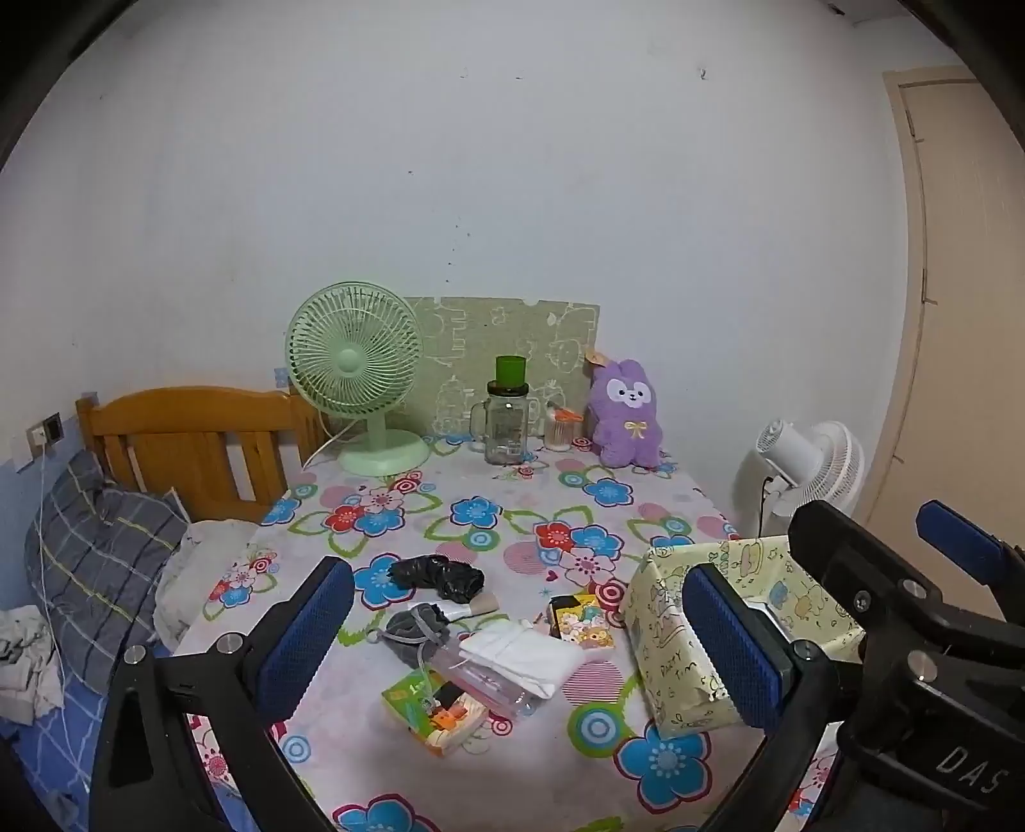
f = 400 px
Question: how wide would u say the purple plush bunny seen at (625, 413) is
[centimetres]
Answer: Somewhere near 13.0 centimetres.

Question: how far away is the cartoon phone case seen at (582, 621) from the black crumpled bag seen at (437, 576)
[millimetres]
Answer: Roughly 151 millimetres.

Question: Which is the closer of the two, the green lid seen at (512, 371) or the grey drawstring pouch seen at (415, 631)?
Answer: Closer: the grey drawstring pouch

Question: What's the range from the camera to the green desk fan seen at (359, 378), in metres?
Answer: Approximately 0.531 metres.

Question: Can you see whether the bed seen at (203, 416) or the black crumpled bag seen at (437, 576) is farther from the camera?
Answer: My answer is the bed.

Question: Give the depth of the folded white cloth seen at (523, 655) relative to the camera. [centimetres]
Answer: 27.9 centimetres.

